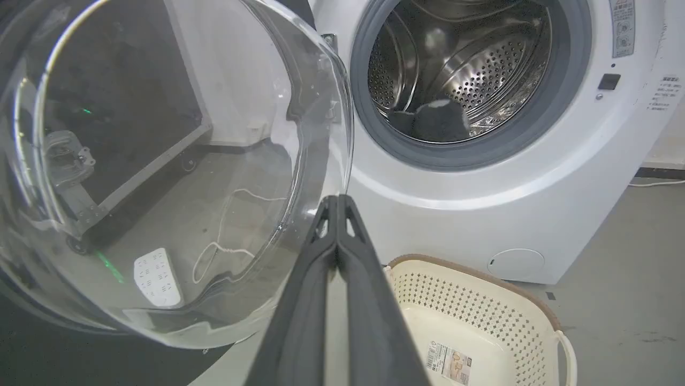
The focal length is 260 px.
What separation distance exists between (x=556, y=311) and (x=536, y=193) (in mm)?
326

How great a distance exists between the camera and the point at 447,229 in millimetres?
551

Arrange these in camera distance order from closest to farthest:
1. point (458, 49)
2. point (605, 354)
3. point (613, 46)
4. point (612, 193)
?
point (613, 46), point (612, 193), point (605, 354), point (458, 49)

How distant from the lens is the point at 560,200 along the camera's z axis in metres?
0.456

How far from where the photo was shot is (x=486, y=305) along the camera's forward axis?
1.676ft

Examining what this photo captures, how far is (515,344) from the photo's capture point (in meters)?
0.486

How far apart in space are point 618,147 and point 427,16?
1.659 ft

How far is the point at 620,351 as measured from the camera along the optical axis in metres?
0.490

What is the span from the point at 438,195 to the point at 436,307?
25.7 cm

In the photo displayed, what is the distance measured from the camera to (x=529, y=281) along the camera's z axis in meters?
0.597

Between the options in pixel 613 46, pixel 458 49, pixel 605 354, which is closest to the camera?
pixel 613 46

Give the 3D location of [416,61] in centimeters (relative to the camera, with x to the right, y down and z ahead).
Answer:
(21.4, -35.2, 72.9)

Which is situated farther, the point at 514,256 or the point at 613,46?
the point at 514,256

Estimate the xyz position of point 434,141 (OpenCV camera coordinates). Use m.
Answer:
(0.205, -0.097, 0.563)

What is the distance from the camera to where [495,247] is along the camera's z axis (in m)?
0.555

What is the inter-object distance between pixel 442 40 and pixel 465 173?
0.419m

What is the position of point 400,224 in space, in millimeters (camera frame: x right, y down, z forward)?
(132, 83, 572)

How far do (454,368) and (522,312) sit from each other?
168mm

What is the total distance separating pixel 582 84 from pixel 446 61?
39.8 cm

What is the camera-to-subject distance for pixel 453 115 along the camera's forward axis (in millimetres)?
555

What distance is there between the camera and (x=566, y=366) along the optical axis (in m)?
0.348

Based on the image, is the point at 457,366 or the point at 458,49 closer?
the point at 457,366

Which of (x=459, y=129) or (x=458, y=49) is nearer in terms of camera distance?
(x=459, y=129)
